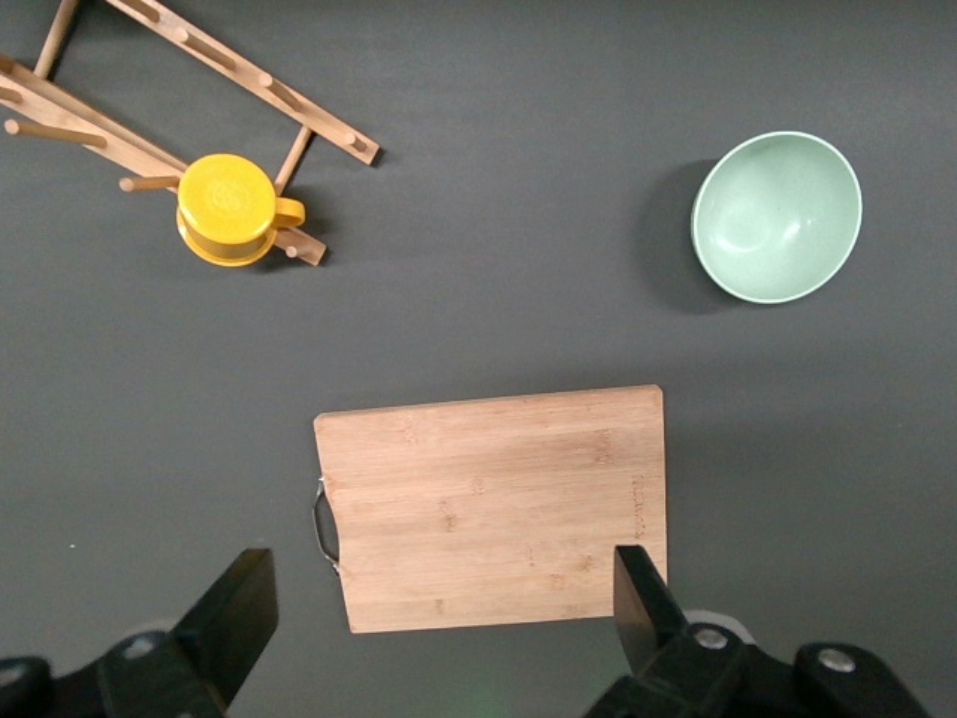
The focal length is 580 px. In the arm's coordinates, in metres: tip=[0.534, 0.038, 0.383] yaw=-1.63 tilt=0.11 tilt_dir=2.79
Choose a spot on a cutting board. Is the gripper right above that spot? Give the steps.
Cutting board: at (483, 512)
Spot straight below the gripper: (485, 349)
Gap right in the image: about -0.004 m
Gap up in the image: about -0.160 m
Image right, in the arm's axes = (cos(yaw), sin(yaw)) = (cos(-1.63), sin(-1.63)) = (-0.059, -0.998)
Image up, in the arm's axes = (-sin(yaw), cos(yaw)) = (0.998, -0.059)
Move = gap right * image right + gap up * image up = -0.004 * (-0.059, -0.998) + (-0.160) * (0.998, -0.059) = (-0.159, 0.013) m
New position = tip + move = (0.534, 0.038) + (-0.159, 0.013) = (0.375, 0.051) m
Distance to move = sqrt((-0.159)^2 + 0.013^2) = 0.160 m
Lined up (within 0.02 m)? 0.160 >= 0.02, so no
